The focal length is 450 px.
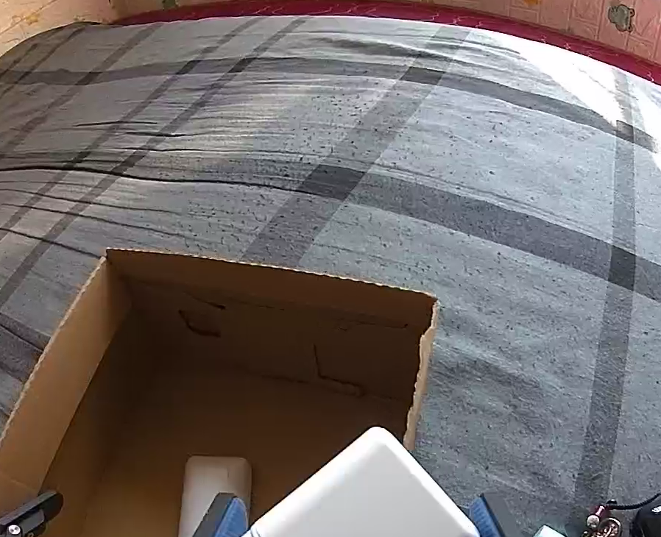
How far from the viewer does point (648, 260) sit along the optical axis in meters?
0.379

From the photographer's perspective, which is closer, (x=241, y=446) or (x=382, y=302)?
(x=382, y=302)

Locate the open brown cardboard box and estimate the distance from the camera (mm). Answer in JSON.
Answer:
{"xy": [264, 285], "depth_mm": 256}

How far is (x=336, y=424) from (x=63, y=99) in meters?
0.923

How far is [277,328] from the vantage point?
0.920 ft

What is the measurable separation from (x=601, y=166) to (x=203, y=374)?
503mm

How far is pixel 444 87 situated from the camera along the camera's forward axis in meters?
0.617

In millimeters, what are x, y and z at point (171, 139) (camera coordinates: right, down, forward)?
(-222, -193, 605)

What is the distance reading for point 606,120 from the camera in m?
0.554

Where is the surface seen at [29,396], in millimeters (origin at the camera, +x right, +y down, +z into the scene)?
(-174, 61, 211)

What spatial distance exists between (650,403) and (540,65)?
598mm

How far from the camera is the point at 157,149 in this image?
590 mm

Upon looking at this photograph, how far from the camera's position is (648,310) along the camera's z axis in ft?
1.114

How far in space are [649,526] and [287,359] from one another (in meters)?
0.271

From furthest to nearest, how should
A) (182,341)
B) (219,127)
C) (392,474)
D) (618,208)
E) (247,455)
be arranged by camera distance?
(219,127) > (618,208) > (182,341) > (247,455) > (392,474)

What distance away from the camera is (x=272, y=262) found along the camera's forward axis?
406mm

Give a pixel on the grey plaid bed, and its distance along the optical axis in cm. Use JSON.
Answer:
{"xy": [294, 117], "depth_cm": 58.8}

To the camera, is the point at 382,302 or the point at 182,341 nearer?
the point at 382,302

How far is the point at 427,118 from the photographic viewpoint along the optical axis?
1.839 feet
